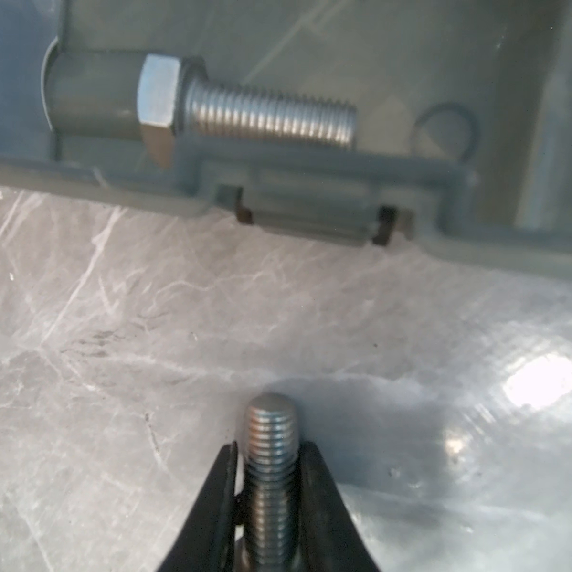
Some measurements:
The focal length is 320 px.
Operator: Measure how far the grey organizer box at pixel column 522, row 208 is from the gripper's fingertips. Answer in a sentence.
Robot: From the end effector fingertips to the grey organizer box at pixel column 522, row 208 it is 9 centimeters.
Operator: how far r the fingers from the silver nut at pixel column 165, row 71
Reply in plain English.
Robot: Straight-line range from the fingertips to the silver nut at pixel column 165, row 71: 10 centimeters.
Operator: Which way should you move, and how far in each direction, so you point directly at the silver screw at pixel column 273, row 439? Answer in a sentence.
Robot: In the plane perpendicular to the gripper's axis, the tool must move to align with the silver screw at pixel column 273, row 439 by 0 centimeters to the right and 1 centimeter up.
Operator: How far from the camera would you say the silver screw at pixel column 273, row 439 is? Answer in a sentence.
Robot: From the look of it, the silver screw at pixel column 273, row 439 is 9 centimeters from the camera.
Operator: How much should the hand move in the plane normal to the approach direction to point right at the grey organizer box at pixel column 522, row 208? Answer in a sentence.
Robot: The sideways and vertical offset from the gripper's axis to the grey organizer box at pixel column 522, row 208 is 6 centimeters to the right and 7 centimeters up.
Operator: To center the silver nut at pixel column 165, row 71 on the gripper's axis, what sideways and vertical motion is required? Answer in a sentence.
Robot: In the gripper frame, pointing the fingers straight at the silver nut at pixel column 165, row 71 calls for a shift of 2 centimeters to the left and 9 centimeters up.
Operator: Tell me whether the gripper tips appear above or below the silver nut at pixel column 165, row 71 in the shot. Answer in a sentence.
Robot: In the shot, the gripper tips are below the silver nut at pixel column 165, row 71.
